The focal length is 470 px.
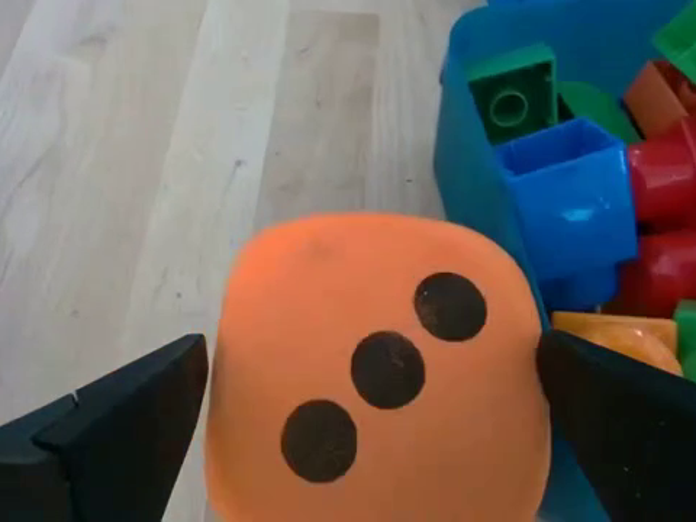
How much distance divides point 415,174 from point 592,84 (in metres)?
0.078

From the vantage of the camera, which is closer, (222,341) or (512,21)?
(222,341)

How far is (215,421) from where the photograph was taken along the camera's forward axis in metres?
0.099

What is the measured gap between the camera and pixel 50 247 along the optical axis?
196 mm

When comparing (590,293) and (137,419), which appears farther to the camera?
(590,293)

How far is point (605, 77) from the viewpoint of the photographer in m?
0.192

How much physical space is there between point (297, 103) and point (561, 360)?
176 mm

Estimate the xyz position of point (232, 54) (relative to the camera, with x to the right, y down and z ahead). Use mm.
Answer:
(-59, -106, 238)

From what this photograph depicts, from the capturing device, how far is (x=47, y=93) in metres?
0.226

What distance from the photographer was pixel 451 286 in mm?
111

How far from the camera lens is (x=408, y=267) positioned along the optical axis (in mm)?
112

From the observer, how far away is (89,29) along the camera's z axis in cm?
24.2

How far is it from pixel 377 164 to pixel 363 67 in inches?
2.27

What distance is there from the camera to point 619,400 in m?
0.082

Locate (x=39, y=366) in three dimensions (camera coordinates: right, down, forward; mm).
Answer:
(-121, 41, 177)

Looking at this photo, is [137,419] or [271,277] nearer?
[137,419]

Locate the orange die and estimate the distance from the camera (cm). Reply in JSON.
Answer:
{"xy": [238, 334], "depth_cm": 10.5}

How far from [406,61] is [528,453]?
7.86 inches
